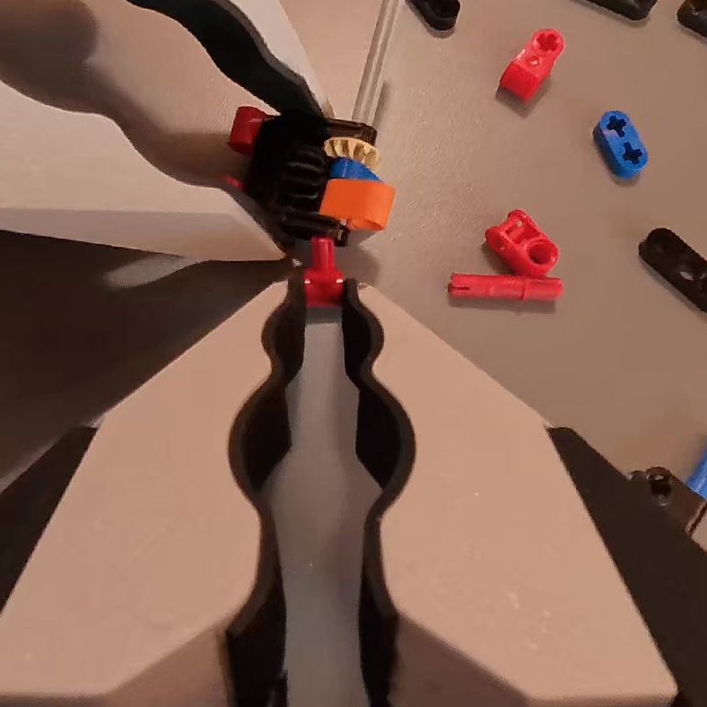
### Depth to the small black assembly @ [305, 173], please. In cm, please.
14.7

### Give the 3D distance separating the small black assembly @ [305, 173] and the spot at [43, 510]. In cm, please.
8.9

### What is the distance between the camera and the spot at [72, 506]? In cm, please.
8.1

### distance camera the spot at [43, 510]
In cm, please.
8.0

